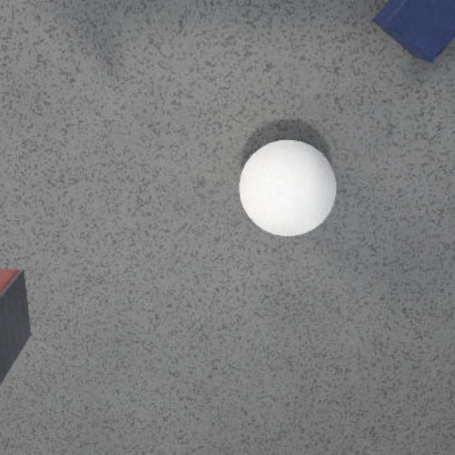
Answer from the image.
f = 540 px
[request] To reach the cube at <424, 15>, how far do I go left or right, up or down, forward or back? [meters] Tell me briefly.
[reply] Should be 0.068 metres right, 0.060 metres up and 0.117 metres forward.
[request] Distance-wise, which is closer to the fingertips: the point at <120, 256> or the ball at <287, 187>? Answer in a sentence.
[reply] The ball at <287, 187> sits closer.
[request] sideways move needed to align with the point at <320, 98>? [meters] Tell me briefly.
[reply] 0.033 metres right or so.
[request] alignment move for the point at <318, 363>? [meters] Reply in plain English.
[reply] 0.039 metres right and 0.121 metres down to line up with the point at <318, 363>.
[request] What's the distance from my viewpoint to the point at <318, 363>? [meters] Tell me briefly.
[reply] About 0.293 metres.
